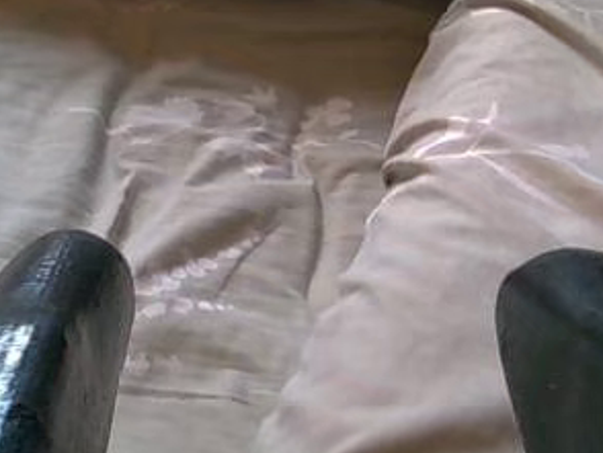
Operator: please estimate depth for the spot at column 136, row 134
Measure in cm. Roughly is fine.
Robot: roughly 59 centimeters
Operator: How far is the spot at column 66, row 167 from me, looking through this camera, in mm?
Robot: roughly 549 millimeters
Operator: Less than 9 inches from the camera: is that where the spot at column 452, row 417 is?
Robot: no
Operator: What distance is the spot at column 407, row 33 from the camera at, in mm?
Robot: roughly 702 millimeters
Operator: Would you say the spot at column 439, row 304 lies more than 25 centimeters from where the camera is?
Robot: yes
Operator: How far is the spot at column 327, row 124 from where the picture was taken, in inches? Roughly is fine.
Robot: roughly 25 inches
